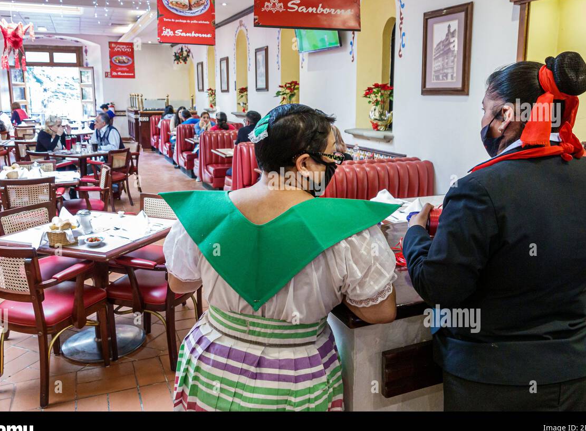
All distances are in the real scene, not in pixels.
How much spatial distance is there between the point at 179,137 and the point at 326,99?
201 inches

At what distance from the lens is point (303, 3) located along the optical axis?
13.6 ft

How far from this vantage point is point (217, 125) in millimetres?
10790

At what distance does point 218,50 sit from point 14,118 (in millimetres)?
6414

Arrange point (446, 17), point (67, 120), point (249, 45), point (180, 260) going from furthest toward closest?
point (67, 120), point (249, 45), point (446, 17), point (180, 260)

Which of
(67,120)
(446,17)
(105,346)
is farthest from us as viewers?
(67,120)

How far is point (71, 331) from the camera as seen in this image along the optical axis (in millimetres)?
4152

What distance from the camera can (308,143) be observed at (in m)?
1.44

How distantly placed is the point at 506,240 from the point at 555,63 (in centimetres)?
50

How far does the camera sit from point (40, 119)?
18.4 m

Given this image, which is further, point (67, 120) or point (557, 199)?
point (67, 120)

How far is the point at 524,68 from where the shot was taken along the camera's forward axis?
140 cm

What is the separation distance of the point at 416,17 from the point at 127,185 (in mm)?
5596

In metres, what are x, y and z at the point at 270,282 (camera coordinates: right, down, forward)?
(-0.06, 0.18, 1.39)

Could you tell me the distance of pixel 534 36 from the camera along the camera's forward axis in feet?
13.4

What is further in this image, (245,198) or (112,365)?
(112,365)

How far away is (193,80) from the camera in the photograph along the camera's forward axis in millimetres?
18717

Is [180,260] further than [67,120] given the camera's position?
No

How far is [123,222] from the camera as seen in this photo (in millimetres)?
4039

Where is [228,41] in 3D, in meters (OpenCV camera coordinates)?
(-1.67, -4.48, 12.88)

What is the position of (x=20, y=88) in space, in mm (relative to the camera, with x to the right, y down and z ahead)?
(-10310, -4790, 18970)

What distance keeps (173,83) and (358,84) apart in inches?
579

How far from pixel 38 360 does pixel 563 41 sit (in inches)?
191
